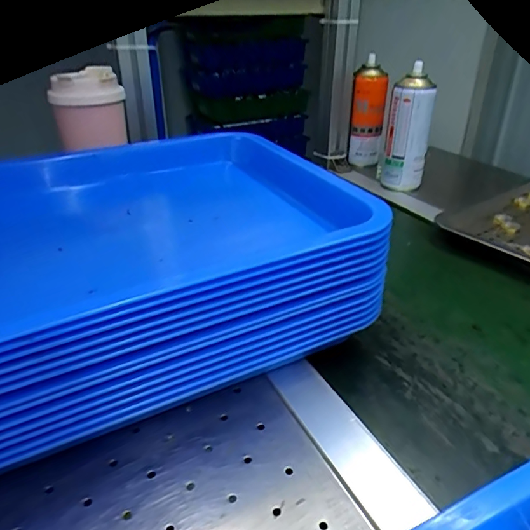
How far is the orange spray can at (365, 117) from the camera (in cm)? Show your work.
Edges: (372, 52), (363, 168)
Physical size ≈ 19.8 cm
Apparent size = sqrt((372 - 363)^2 + (168 - 52)^2) = 116 px
Focal length ≈ 460 px
Distance from the camera = focal length * physical size / apparent size = 460 * 19.8 / 116 = 78.5 cm
